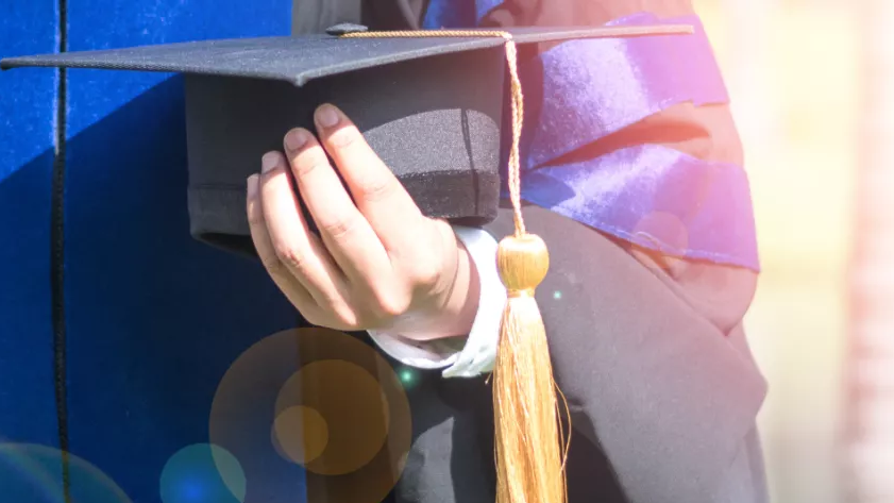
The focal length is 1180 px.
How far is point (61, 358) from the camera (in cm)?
60.9
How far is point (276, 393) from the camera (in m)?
0.644
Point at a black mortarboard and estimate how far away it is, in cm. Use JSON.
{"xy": [351, 77], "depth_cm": 51.5}
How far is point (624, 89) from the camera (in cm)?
64.9
